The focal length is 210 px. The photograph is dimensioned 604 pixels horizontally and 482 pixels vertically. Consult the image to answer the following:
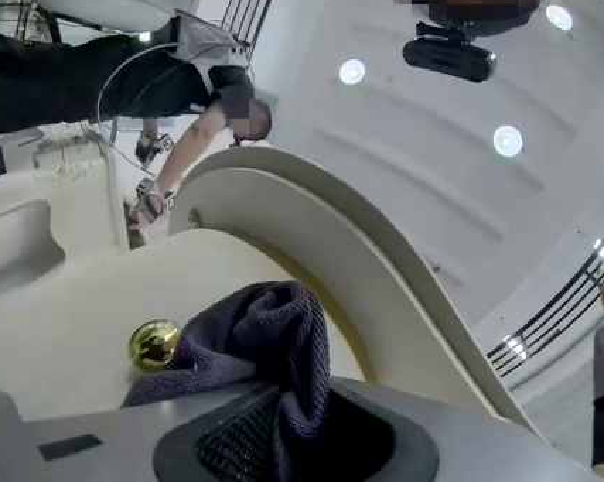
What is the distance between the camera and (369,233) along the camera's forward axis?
167 millimetres

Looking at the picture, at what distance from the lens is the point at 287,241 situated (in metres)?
0.206

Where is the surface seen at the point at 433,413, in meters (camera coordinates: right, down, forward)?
(0.047, 0.058, 0.052)

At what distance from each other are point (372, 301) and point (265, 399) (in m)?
0.124

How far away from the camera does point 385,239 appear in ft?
0.528

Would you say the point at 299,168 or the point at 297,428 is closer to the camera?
the point at 297,428

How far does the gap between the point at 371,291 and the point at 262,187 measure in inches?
5.54

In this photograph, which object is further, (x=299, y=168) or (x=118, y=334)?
(x=299, y=168)

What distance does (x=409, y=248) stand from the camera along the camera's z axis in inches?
6.02

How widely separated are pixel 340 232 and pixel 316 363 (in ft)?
0.369

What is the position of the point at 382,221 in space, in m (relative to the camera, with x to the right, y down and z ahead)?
(0.062, -0.016, 0.160)

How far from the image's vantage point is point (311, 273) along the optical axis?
0.646 feet

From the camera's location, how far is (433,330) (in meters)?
0.147

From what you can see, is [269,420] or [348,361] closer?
[269,420]

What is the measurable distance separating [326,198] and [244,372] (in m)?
0.143

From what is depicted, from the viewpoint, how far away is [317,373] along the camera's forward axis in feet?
0.264

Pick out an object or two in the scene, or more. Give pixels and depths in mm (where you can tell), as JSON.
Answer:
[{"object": "brass knob", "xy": [150, 342]}, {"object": "cloth", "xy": [273, 341], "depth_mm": 94}]

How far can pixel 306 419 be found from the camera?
2.80 inches
